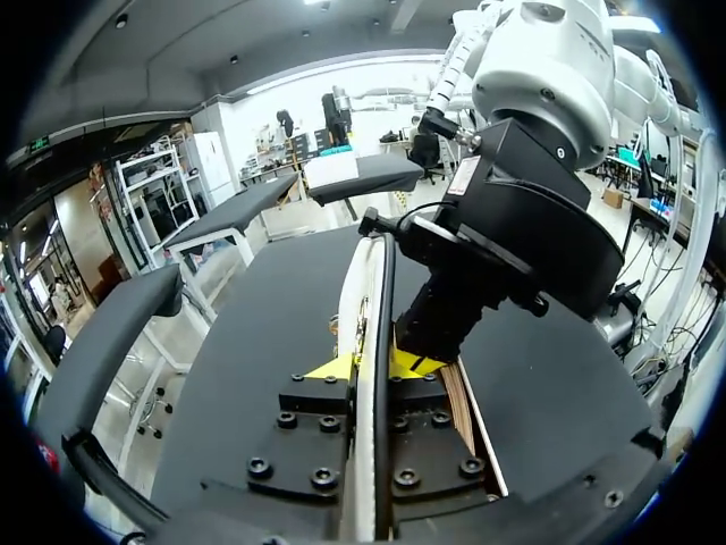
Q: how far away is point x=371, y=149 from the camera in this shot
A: 4.400m
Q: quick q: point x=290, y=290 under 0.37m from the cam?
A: nope
